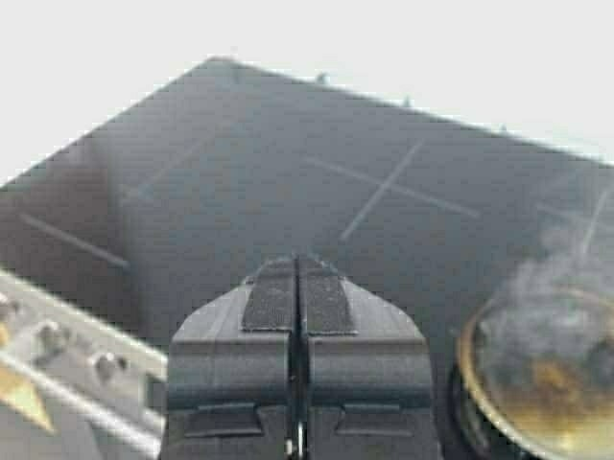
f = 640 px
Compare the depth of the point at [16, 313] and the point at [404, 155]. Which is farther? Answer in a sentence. When the point at [16, 313] and the point at [404, 155] are compared by camera distance, the farther is the point at [404, 155].
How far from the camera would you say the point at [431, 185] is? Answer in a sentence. Seen from the camera, the point at [431, 185] lies at a depth of 74.4 centimetres.
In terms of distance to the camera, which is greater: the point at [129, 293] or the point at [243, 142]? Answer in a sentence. When the point at [129, 293] and the point at [243, 142] are compared by camera distance, the farther is the point at [243, 142].
